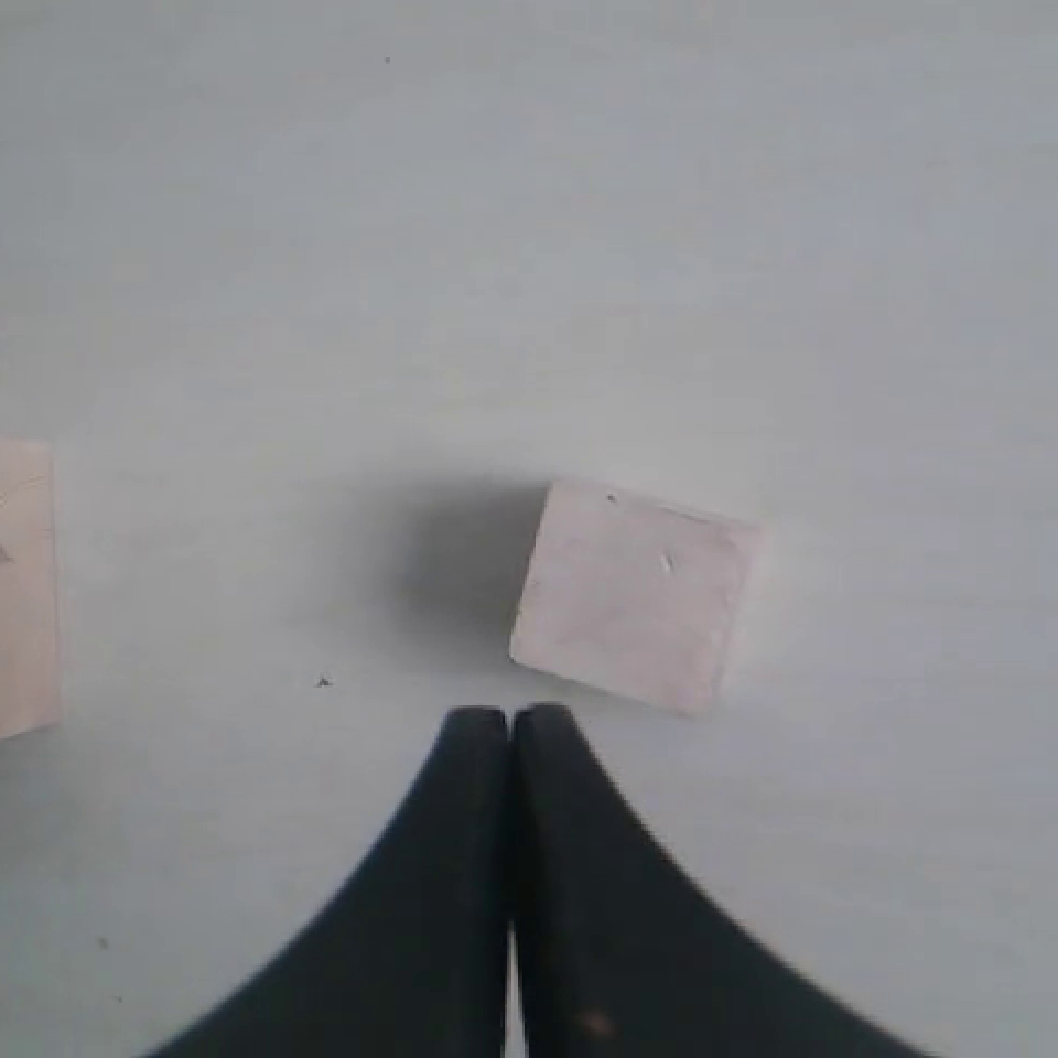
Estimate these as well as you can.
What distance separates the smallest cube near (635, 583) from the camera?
I'd estimate 21.3 cm.
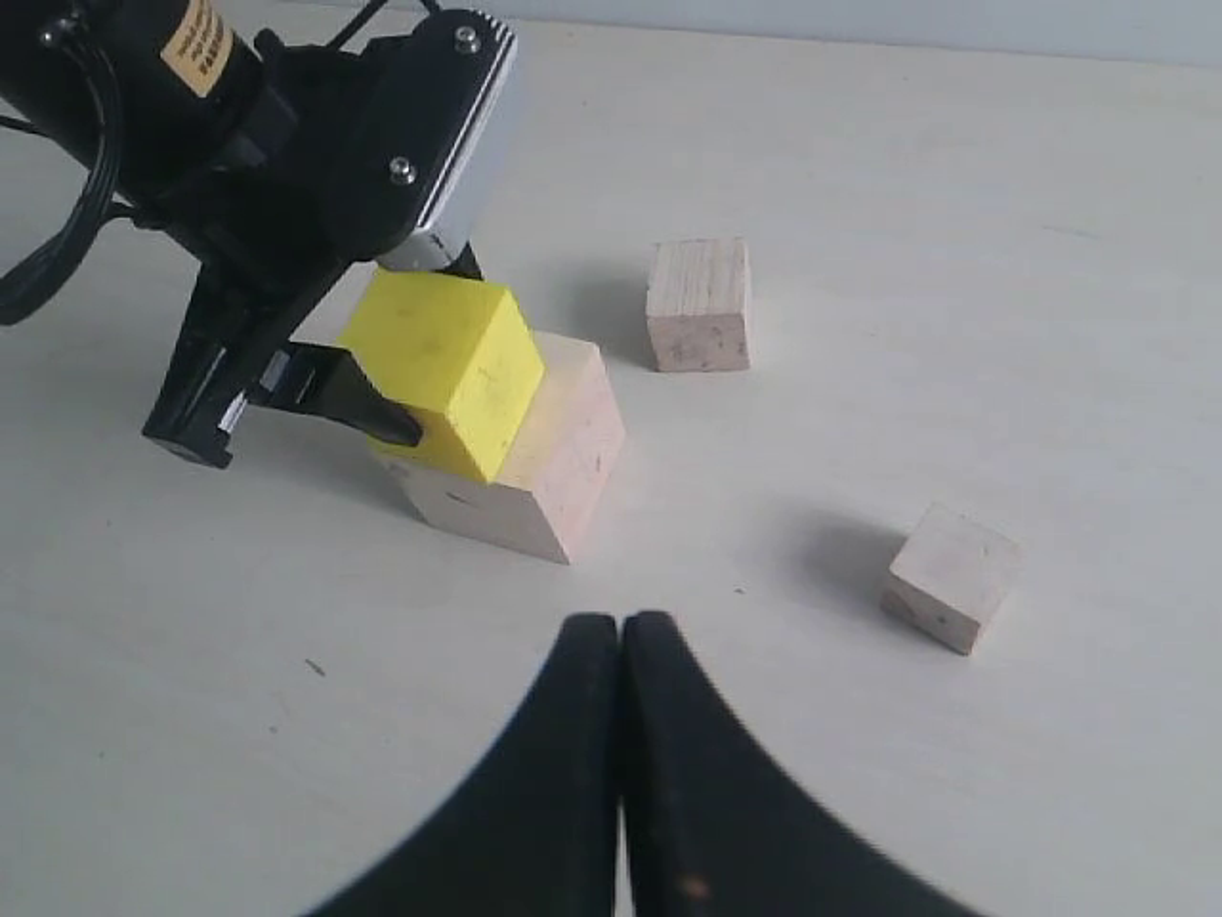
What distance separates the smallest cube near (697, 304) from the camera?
I'd estimate 46.6 cm.
